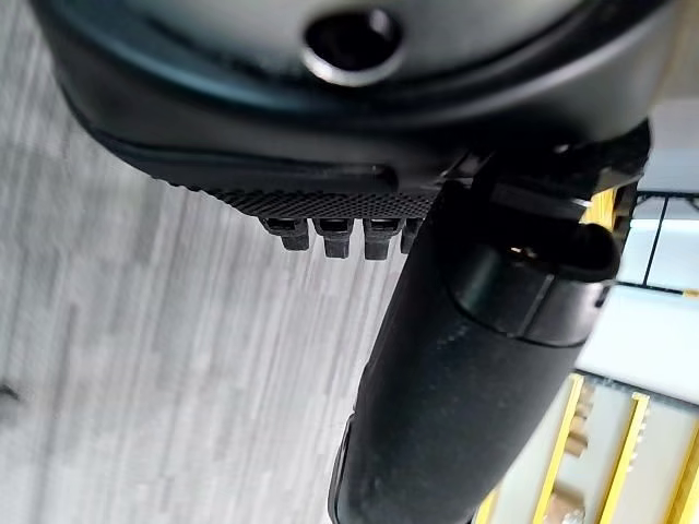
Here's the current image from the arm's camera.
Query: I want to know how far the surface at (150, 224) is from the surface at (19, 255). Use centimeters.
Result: 17cm
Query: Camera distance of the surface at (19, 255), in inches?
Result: 18in
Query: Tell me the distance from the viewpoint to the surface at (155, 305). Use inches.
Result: 23in
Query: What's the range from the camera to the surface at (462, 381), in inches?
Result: 3in
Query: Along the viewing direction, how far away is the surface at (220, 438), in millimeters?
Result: 772mm
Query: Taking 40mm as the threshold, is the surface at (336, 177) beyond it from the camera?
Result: yes
